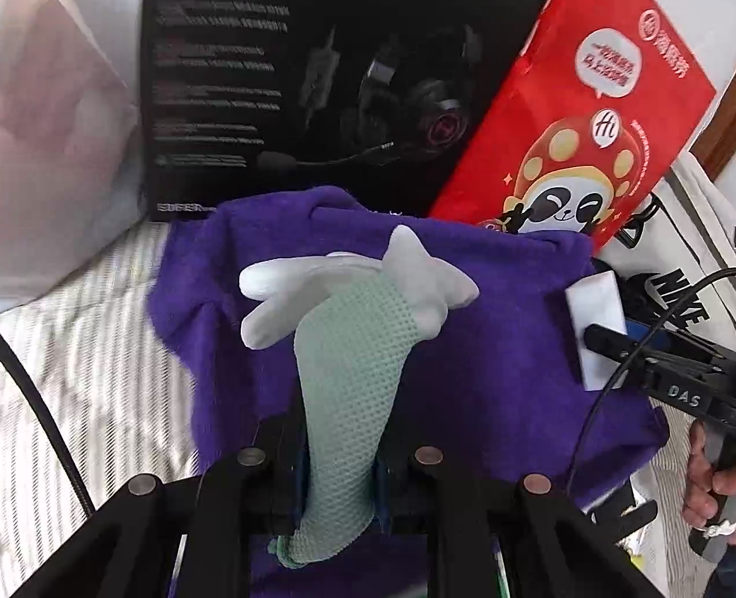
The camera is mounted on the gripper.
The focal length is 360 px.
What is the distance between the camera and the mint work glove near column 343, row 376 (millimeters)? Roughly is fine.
around 88 mm
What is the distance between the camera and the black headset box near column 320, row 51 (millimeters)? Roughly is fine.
around 148 mm
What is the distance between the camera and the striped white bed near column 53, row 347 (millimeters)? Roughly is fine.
around 143 mm
